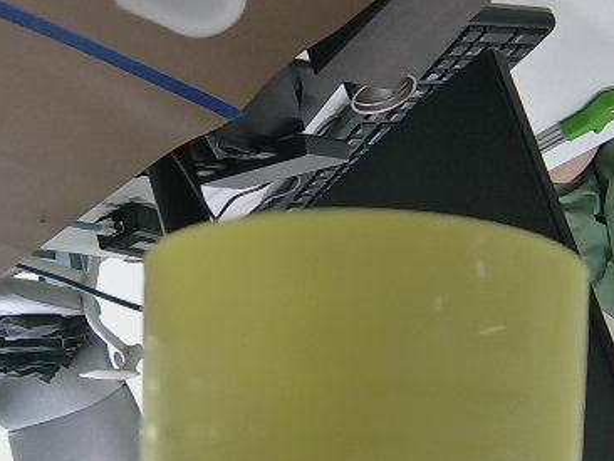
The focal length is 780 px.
**Question:** Estimate how far from the lens the surface at (47, 361) is.
1. 78.1 inches
2. 36.7 inches
**Answer:** 1.

**Question:** Which has the larger depth value, the surface at (453, 210) or the surface at (485, 257)?
1. the surface at (485, 257)
2. the surface at (453, 210)
**Answer:** 2.

**Question:** Out of the surface at (19, 384) and the surface at (151, 426), which one is the farther away?
1. the surface at (151, 426)
2. the surface at (19, 384)
**Answer:** 2.

